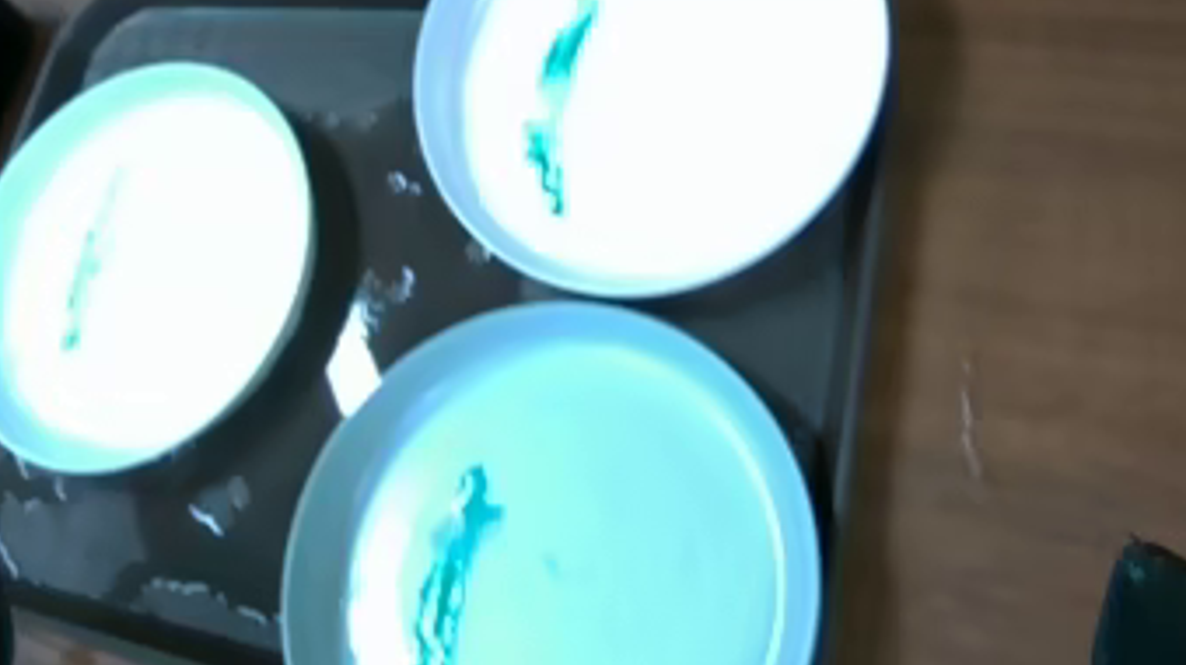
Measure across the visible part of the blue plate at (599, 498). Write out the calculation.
Real size ≈ 18.8 cm
Edges: (288, 556), (820, 556)
Size in the image = 820 - 288 = 532 px
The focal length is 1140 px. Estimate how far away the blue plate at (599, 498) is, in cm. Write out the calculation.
Distance = focal length · real size / size in the image = 1140 · 18.8 / 532 = 40.3 cm
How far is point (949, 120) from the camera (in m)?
0.414
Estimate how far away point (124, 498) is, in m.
0.469
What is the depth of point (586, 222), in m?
0.437
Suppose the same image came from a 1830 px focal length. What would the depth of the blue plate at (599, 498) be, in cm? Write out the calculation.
Distance = focal length · real size / size in the image = 1830 · 18.8 / 532 = 64.7 cm
